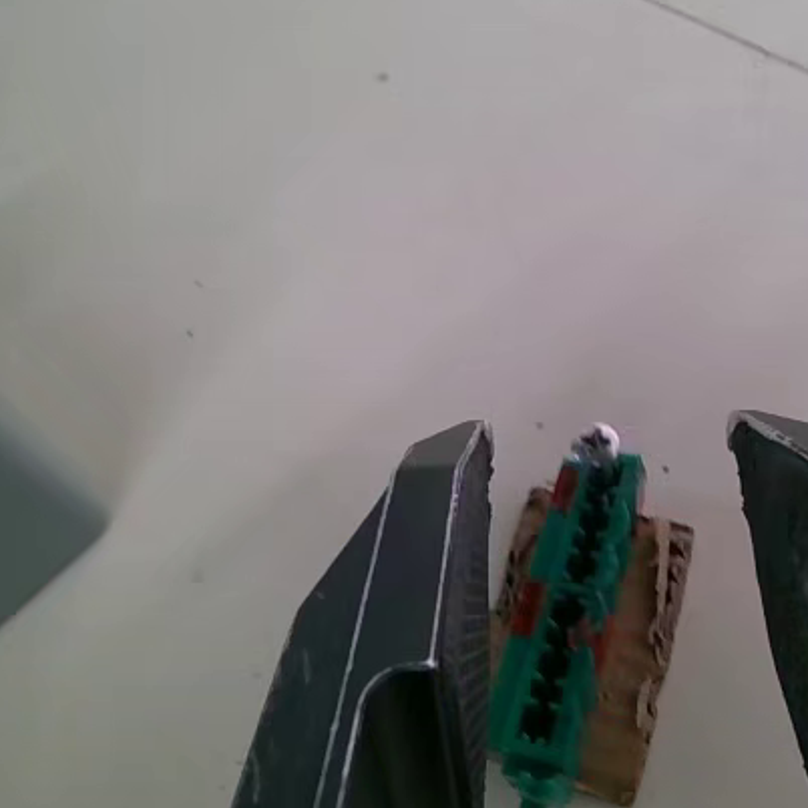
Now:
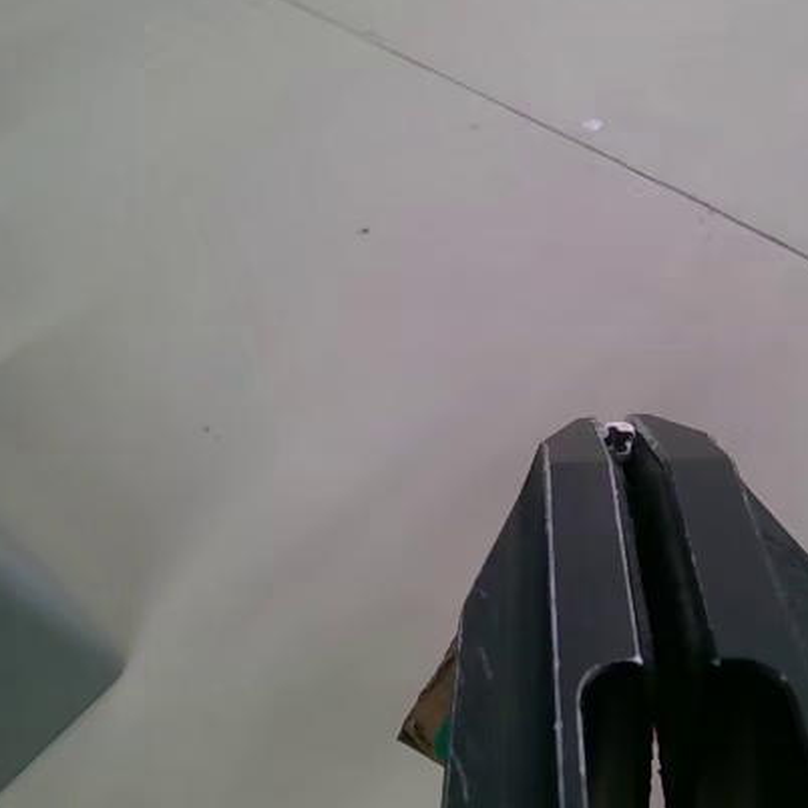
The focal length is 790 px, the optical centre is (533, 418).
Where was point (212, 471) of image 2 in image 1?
[199, 325]
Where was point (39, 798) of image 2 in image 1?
[2, 649]
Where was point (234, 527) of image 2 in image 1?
[220, 381]
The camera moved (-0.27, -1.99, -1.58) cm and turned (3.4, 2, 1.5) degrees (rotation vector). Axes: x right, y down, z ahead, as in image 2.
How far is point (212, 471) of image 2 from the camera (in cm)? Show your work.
In image 1: (199, 325)
Lens distortion: small
Corrected for the turn = (199, 325) rotated by (-3.4, -2, -1.5) degrees = (166, 380)
Shift in y = 380 - 471 = -91 px
Pixels from centre = 380 - 418 = -38 px
Depth = (focal length * move down - pixels from centre * move ahead) / shift = (790 * (-1.99) - (-38) * (-1.58)) / (-91) = (-1572.1 - 60.04) / (-91) = -1632.14 / (-91) = 17.9 cm
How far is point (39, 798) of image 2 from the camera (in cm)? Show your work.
In image 1: (2, 649)
Lens distortion: too large to triangulate
Depth by eye ~ 13.9 cm
